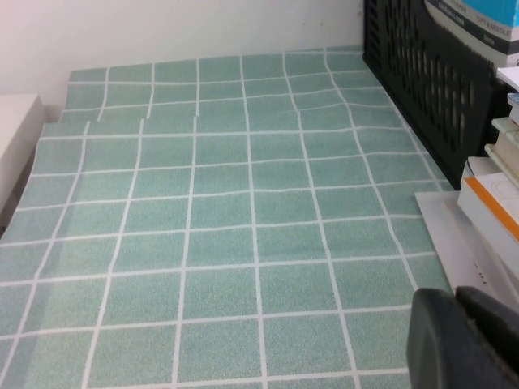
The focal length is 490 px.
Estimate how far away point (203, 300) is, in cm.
31.5
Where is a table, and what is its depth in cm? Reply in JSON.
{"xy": [218, 243], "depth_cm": 35.3}
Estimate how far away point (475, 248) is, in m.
0.335
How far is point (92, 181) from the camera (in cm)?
40.8
